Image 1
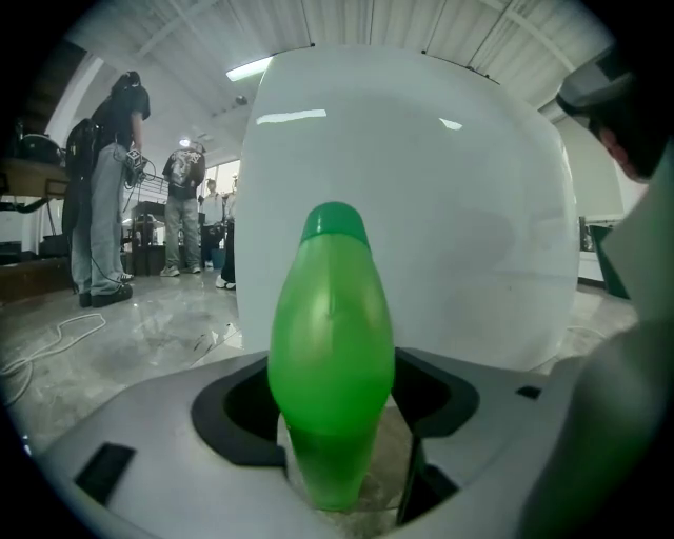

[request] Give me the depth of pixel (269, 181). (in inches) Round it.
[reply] Somewhere near 6 inches.
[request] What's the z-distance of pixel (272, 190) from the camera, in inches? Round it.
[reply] The camera is 6 inches from pixel (272, 190).
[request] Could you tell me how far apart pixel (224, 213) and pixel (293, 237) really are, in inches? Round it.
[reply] It comes to 127 inches.
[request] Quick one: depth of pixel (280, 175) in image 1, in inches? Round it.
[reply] Approximately 6 inches.
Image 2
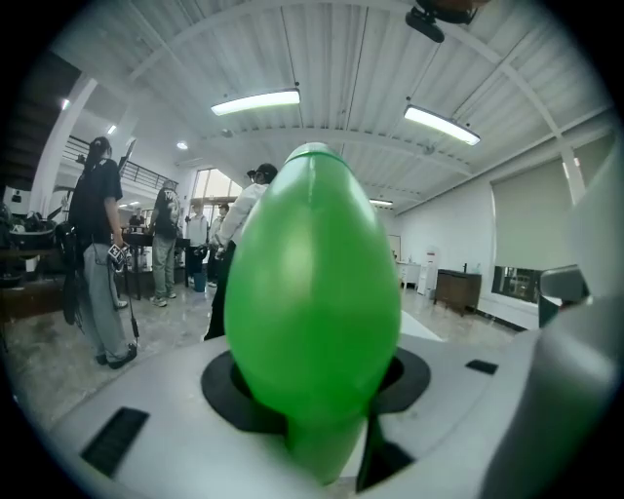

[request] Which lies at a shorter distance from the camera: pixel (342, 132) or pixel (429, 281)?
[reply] Pixel (342, 132).
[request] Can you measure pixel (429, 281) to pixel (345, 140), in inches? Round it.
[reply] 153 inches
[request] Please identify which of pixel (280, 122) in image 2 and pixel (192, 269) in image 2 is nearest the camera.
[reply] pixel (280, 122) in image 2
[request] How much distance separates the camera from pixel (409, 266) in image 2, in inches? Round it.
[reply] 162 inches or so.
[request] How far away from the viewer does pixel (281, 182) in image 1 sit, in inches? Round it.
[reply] The depth is 6 inches.
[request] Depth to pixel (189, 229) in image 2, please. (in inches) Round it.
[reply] About 95 inches from the camera.
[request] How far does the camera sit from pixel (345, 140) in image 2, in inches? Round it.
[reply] Close to 83 inches.
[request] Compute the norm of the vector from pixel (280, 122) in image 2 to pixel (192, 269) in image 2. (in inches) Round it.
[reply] Somewhere around 126 inches.
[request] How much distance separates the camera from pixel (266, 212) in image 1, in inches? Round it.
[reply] 7 inches from the camera.
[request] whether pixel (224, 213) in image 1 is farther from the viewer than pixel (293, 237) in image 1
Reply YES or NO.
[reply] YES
